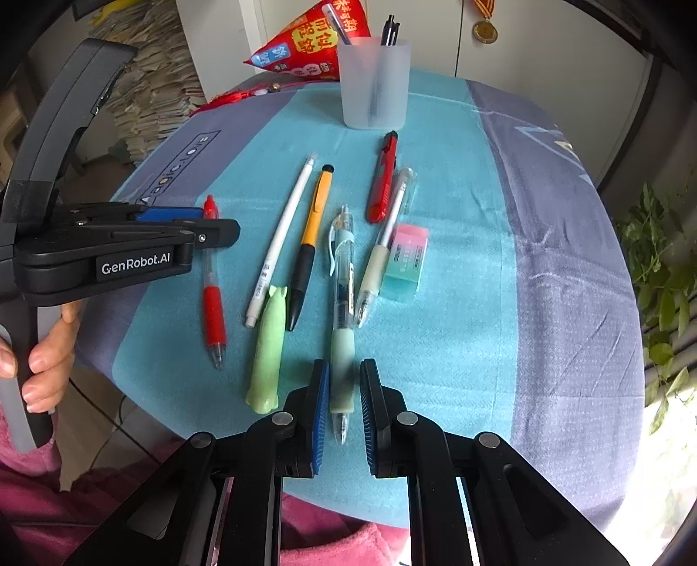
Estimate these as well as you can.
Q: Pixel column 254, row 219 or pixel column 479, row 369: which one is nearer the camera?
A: pixel column 479, row 369
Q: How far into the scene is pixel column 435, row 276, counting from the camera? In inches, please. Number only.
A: 6.0
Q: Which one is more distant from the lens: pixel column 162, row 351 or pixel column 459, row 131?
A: pixel column 459, row 131
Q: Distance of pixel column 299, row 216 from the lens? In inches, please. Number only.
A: 7.0
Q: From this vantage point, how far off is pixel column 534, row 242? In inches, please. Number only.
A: 6.2
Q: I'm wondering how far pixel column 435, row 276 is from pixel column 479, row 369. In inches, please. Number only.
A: 2.4
